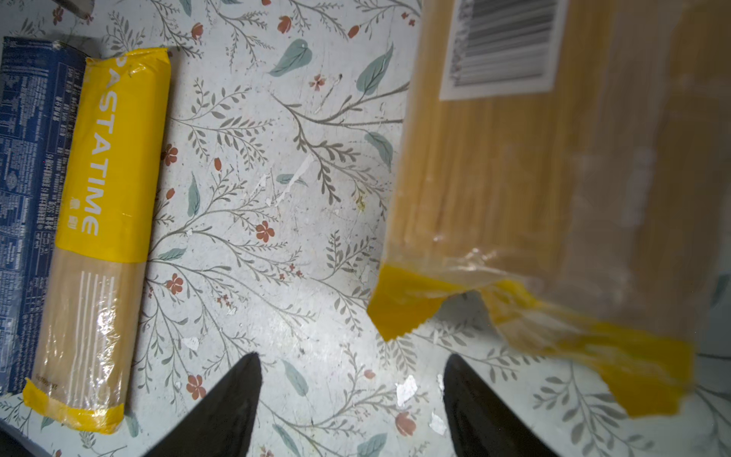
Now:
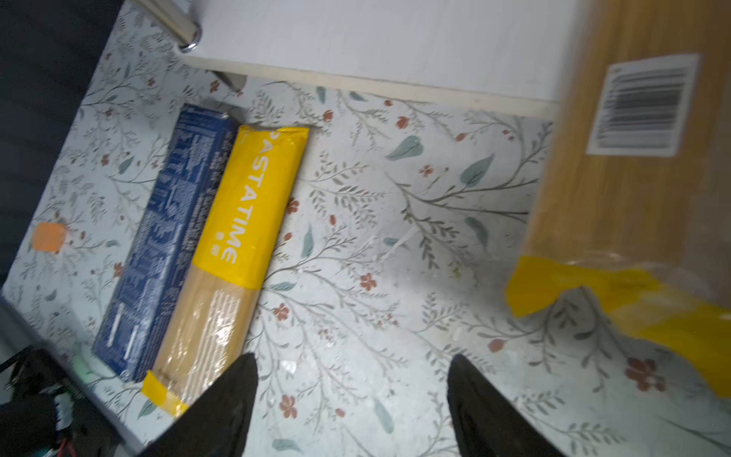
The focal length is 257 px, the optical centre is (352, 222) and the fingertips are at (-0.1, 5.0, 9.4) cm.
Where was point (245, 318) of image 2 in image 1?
[131, 298]
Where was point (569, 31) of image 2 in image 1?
out of view
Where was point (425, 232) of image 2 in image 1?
[322, 160]
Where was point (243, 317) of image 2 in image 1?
[126, 297]
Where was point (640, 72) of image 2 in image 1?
out of view
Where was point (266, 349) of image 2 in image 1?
[164, 329]
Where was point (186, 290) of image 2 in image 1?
[52, 278]
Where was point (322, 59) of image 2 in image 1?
out of view
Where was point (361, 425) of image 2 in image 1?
[274, 392]
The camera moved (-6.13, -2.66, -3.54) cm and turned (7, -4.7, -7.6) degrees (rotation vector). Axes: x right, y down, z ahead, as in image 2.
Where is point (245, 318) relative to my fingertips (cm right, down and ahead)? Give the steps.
In image 1: (131, 298)
Lens distortion: small
Corrected for the turn = (131, 298) rotated by (-7, 4.7, 7.6) degrees = (149, 299)
Parallax in x = 149 - 245 = -96 px
Pixels from centre = 149 - 352 = -203 px
Depth = (focal length * move right - pixels from centre * move ahead) / parallax = (257 * (-6.13) - (-203) * (-3.54)) / (-96) = (-1575.41 - 718.62) / (-96) = -2294.03 / (-96) = 23.9 cm
Right of the camera: about -10.0 cm
Down from the camera: about 8.4 cm
Offset = (right, down, depth) - fingertips = (-10.0, 8.4, 23.9) - (-0.1, 5.0, 9.4) = (-9.9, 3.4, 14.5) cm
Would closing now pinch that exact spot? no
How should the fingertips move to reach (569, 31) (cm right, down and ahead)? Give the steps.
In image 1: out of view, so can't triangulate
Depth: about 14.1 cm
Right of the camera: about 12.0 cm
Down from the camera: about -9.9 cm
Offset = (right, down, depth) - fingertips = (12.0, -9.9, 14.1) - (-0.1, 5.0, 9.4) = (12.1, -14.9, 4.7) cm
Would closing now pinch that exact spot? no
